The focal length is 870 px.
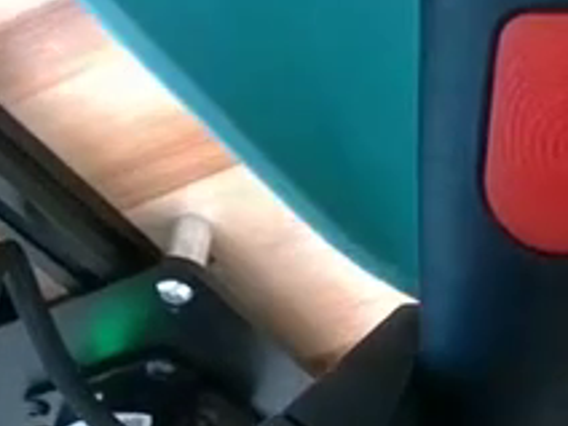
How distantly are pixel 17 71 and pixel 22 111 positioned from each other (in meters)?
0.01

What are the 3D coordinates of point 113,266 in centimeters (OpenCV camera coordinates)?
(-4.9, 1.6, 27.6)

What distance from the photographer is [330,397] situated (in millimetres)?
80

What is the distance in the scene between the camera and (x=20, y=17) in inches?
9.06

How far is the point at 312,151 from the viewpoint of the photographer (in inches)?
3.87

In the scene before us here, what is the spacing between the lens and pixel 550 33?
0.06 m

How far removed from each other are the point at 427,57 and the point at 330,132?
33mm

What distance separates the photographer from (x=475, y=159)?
6.8cm

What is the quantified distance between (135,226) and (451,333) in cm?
21.4

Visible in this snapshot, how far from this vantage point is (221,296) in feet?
0.89

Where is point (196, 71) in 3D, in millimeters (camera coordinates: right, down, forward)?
(-8, -14, 86)

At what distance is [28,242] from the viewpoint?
269mm

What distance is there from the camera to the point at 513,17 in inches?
2.49

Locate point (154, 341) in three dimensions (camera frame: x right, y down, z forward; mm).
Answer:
(-39, 41, 289)

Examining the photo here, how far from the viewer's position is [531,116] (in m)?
0.07
